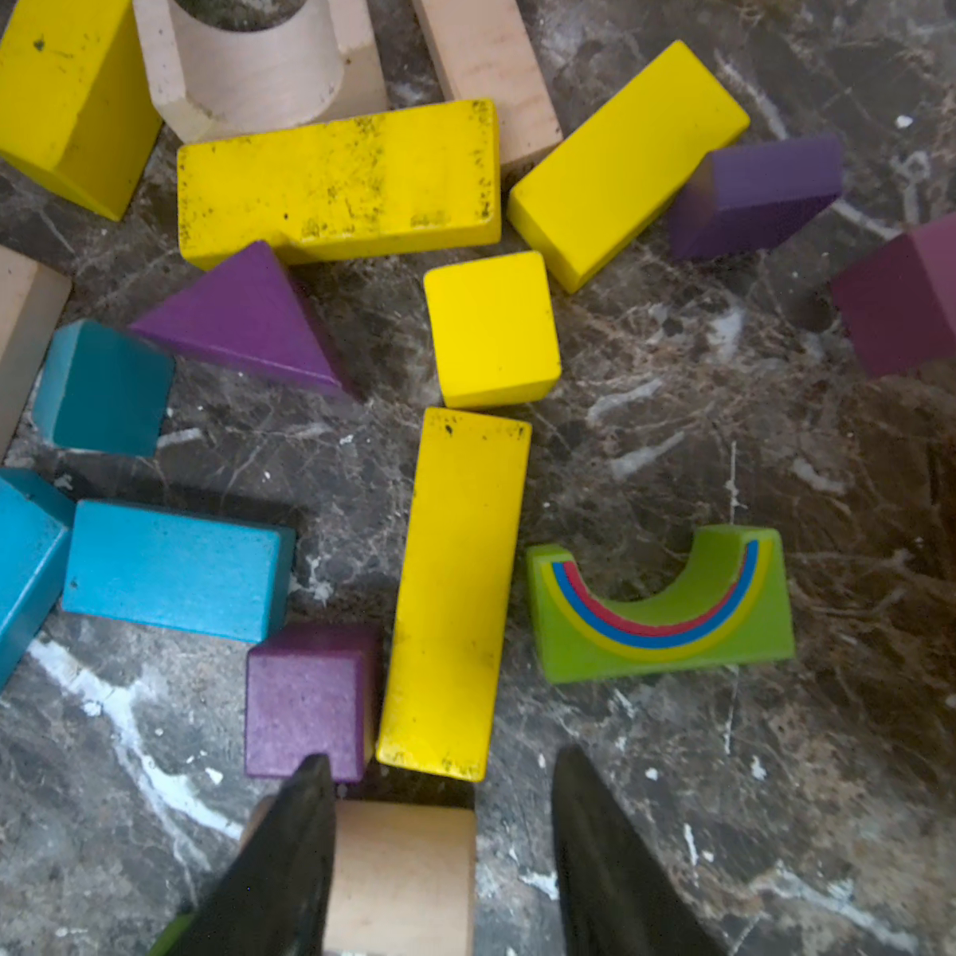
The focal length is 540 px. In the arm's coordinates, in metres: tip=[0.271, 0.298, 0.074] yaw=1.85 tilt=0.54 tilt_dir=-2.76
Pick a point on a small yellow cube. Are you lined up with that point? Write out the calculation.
Small yellow cube: at (491, 330)
Going straight down, the gripper lands at: (455, 692)
Gap right in the image: about 0.008 m
Gap up in the image: about 0.086 m
Image right, in the arm's axes = (cos(yaw), sin(yaw)) = (cos(1.85), sin(1.85)) = (-0.276, 0.961)
Image up, in the arm's axes = (-sin(yaw), cos(yaw)) = (-0.961, -0.276)
Move = gap right * image right + gap up * image up = 0.008 * (-0.276, 0.961) + 0.086 * (-0.961, -0.276) = (-0.085, -0.016) m
New position = tip + move = (0.271, 0.298) + (-0.085, -0.016) = (0.186, 0.282) m
Distance to move = sqrt((-0.085)^2 + (-0.016)^2) = 0.086 m
Lined up (within 0.02 m)? 0.086 >= 0.02, so no
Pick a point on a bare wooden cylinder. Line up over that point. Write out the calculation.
Bare wooden cylinder: at (401, 877)
Going straight down, the gripper lands at: (455, 692)
Gap right in the image: about -0.013 m
Gap up in the image: about -0.038 m
Image right, in the arm's axes = (cos(yaw), sin(yaw)) = (cos(1.85), sin(1.85)) = (-0.276, 0.961)
Image up, in the arm's axes = (-sin(yaw), cos(yaw)) = (-0.961, -0.276)
Move = gap right * image right + gap up * image up = -0.013 * (-0.276, 0.961) + (-0.038) * (-0.961, -0.276) = (0.040, -0.002) m
New position = tip + move = (0.271, 0.298) + (0.040, -0.002) = (0.311, 0.296) m
Distance to move = sqrt(0.040^2 + (-0.002)^2) = 0.040 m
Lined up before moving (within 0.02 m)? 0.040 >= 0.02, so no
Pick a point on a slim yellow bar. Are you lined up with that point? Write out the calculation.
Slim yellow bar: at (452, 590)
Going straight down, the gripper lands at: (455, 692)
Gap right in the image: about -0.001 m
Gap up in the image: about 0.025 m
Image right, in the arm's axes = (cos(yaw), sin(yaw)) = (cos(1.85), sin(1.85)) = (-0.276, 0.961)
Image up, in the arm's axes = (-sin(yaw), cos(yaw)) = (-0.961, -0.276)
Move = gap right * image right + gap up * image up = -0.001 * (-0.276, 0.961) + 0.025 * (-0.961, -0.276) = (-0.024, -0.008) m
New position = tip + move = (0.271, 0.298) + (-0.024, -0.008) = (0.247, 0.290) m
Distance to move = sqrt((-0.024)^2 + (-0.008)^2) = 0.025 m
Lined up (within 0.02 m)? 0.025 >= 0.02, so no
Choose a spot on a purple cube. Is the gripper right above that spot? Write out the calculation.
Purple cube: at (307, 700)
Going straight down, the gripper lands at: (455, 692)
Gap right in the image: about -0.036 m
Gap up in the image: about 0.002 m
Image right, in the arm's axes = (cos(yaw), sin(yaw)) = (cos(1.85), sin(1.85)) = (-0.276, 0.961)
Image up, in the arm's axes = (-sin(yaw), cos(yaw)) = (-0.961, -0.276)
Move = gap right * image right + gap up * image up = -0.036 * (-0.276, 0.961) + 0.002 * (-0.961, -0.276) = (0.008, -0.035) m
New position = tip + move = (0.271, 0.298) + (0.008, -0.035) = (0.279, 0.263) m
Distance to move = sqrt(0.008^2 + (-0.035)^2) = 0.036 m
Lined up (within 0.02 m)? 0.036 >= 0.02, so no
